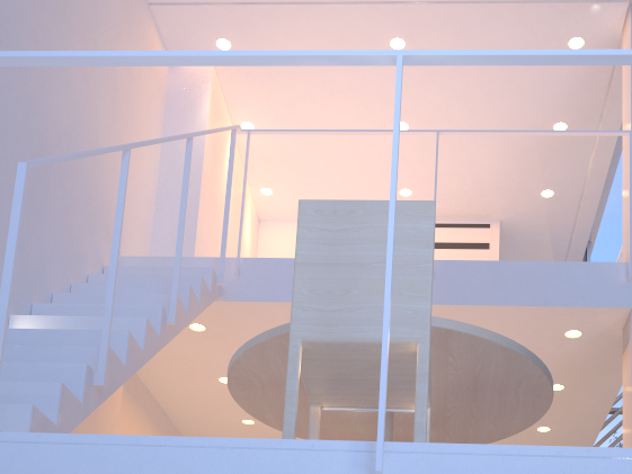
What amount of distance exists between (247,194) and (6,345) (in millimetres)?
2599

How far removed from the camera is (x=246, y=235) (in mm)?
4769

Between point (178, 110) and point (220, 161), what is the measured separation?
0.86ft

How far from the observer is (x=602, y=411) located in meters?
3.87

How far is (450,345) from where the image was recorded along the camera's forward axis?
1.56 meters

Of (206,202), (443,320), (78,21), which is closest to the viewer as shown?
(443,320)

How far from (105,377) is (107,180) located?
1.37m

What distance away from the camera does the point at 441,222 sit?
495 cm

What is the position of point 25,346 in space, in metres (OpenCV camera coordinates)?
(-0.67, 0.25, 2.26)

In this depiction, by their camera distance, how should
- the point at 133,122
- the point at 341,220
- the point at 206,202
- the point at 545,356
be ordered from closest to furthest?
1. the point at 341,220
2. the point at 545,356
3. the point at 133,122
4. the point at 206,202

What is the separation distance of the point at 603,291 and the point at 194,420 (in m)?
2.00

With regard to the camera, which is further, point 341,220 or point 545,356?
point 545,356

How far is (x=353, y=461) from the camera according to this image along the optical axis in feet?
3.43

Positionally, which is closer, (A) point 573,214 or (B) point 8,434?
(B) point 8,434

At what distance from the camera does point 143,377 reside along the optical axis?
3928 millimetres

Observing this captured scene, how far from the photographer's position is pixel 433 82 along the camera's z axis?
417cm

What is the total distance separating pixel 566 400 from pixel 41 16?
2.27 m

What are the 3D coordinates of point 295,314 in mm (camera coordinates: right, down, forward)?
(-29, 102, 1319)

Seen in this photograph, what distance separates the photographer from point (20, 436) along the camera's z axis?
111 centimetres

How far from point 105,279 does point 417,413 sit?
2056 mm

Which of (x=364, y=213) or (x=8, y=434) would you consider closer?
(x=8, y=434)

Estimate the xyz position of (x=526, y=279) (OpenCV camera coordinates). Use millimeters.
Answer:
(701, 131, 3225)

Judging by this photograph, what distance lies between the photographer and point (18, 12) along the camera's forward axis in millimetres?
2840
